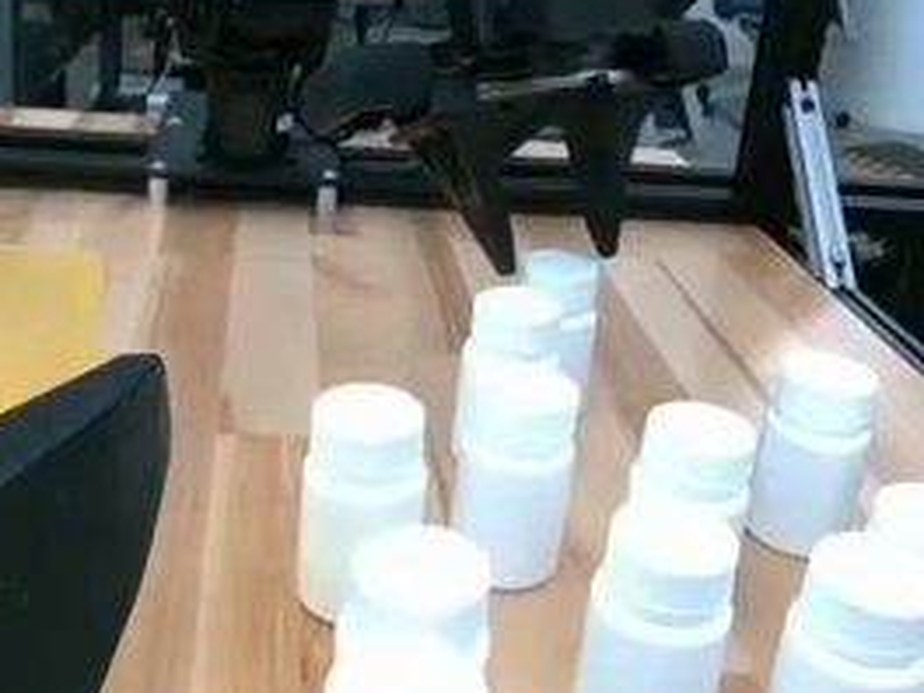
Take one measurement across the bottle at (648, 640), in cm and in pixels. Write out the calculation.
Actual span ≈ 3.8 cm
Opposite edges: (586, 628), (724, 655)
Span in the image = √((724 - 586)² + (655 - 628)²) = 141 px
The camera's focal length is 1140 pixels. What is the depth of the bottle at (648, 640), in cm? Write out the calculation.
Depth = focal length × actual span / span in the image = 1140 × 3.8 / 141 = 30.7 cm
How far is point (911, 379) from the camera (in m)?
0.595
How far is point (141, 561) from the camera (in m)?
0.100
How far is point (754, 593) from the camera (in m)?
0.407
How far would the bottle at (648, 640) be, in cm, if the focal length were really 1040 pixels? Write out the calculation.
Depth = focal length × actual span / span in the image = 1040 × 3.8 / 141 = 28.0 cm
